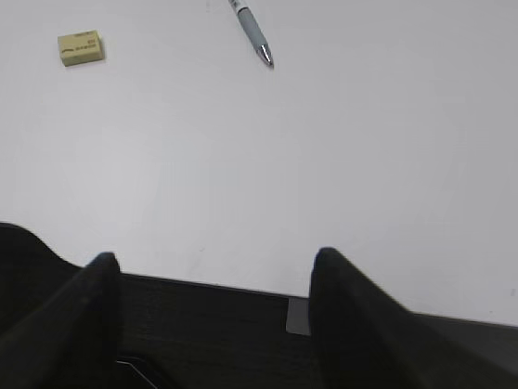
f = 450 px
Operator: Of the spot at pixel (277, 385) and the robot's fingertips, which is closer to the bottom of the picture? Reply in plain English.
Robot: The spot at pixel (277, 385) is closer to the bottom edge than the robot's fingertips.
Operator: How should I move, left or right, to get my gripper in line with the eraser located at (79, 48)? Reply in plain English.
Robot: To grasp the eraser located at (79, 48), the jaws have to slide left.
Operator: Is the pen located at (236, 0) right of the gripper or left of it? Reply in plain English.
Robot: Measured against the claw, the pen located at (236, 0) lies right.
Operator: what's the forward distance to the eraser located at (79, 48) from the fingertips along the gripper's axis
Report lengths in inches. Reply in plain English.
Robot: Along where the gripper points, the separation between its tips and the eraser located at (79, 48) is 11.0 in.
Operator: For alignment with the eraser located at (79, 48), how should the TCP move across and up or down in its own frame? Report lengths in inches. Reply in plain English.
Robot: The sideways and vertical offset from the gripper's axis to the eraser located at (79, 48) is 4.1 in left and 1.0 in up.
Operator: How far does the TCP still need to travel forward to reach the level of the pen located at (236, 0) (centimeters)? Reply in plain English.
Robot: The gripper's remaining advance to be level with the pen located at (236, 0) is 31.4 cm.
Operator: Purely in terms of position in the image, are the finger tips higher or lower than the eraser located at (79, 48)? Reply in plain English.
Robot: The finger tips are lower in the image.
